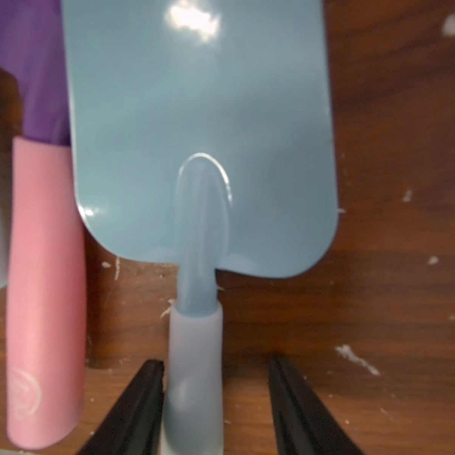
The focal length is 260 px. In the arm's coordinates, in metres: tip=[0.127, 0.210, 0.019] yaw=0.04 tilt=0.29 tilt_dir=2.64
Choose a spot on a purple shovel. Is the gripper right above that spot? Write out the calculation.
Purple shovel: at (13, 30)
Where the gripper would land: (219, 376)
Gap right in the picture ≈ -0.057 m
Gap up in the picture ≈ 0.103 m
Picture right, in the arm's axes = (cos(yaw), sin(yaw)) = (cos(0.04), sin(0.04)) = (0.999, 0.040)
Picture up, in the arm's axes = (-sin(yaw), cos(yaw)) = (-0.040, 0.999)
Move = gap right × picture right + gap up × picture up = -0.057 × (0.999, 0.040) + 0.103 × (-0.040, 0.999) = (-0.061, 0.101) m
Target = tip + move = (0.127, 0.210) + (-0.061, 0.101) = (0.066, 0.311) m
Length of the move = √((-0.061)² + 0.101²) = 0.118 m
Lined up (within 0.02 m)? 0.118 ≥ 0.02, so no
